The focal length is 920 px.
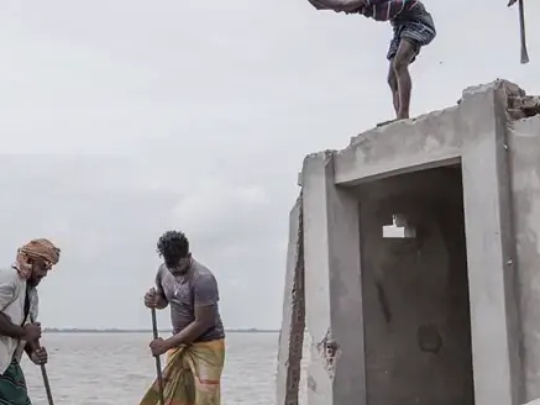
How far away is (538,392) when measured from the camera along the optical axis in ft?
20.0

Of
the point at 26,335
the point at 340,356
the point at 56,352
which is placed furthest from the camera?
the point at 56,352

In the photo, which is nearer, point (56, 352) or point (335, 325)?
point (335, 325)

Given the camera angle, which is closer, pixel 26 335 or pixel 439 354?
pixel 26 335

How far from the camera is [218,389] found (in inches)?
253

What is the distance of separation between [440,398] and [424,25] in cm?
325

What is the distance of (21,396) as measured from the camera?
6150mm

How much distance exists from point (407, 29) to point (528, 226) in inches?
93.7

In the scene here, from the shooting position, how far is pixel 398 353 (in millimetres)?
8132

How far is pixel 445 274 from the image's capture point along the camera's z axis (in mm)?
8467

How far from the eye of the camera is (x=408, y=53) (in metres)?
7.81

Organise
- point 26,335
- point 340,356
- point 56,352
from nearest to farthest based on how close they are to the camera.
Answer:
point 26,335 → point 340,356 → point 56,352

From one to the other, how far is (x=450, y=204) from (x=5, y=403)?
14.6 feet

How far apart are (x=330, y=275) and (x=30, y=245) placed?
2.65 metres

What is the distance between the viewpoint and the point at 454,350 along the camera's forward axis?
845 centimetres

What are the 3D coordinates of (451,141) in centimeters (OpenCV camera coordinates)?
(129, -44, 675)

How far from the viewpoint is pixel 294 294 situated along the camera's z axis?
28.8 feet

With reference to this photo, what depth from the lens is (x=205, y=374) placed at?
6222 mm

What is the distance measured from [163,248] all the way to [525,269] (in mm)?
2397

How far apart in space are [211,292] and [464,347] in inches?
127

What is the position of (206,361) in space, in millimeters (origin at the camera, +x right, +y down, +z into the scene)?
(-431, 1083, 6244)

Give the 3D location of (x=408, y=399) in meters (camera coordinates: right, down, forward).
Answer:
(1.20, 1.72, 8.11)
